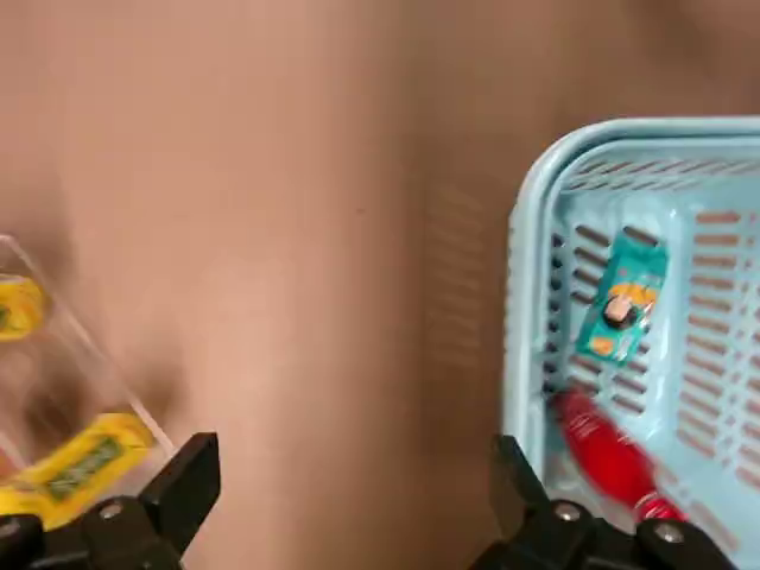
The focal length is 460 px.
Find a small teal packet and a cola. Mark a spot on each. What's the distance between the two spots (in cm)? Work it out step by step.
Small teal packet: pixel (620, 310), depth ≈ 42.5 cm
Cola: pixel (600, 451), depth ≈ 38.4 cm
Gap in the image plane ≈ 12.3 cm
Depth gap = 42.5 - 38.4 = 4.1 cm
Total distance = √(gap in the image plane² + depth gap²) = √(12.3² + 4.1²) = 13.0 cm
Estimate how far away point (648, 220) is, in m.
0.452
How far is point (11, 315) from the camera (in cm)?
44.1
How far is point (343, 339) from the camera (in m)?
0.479
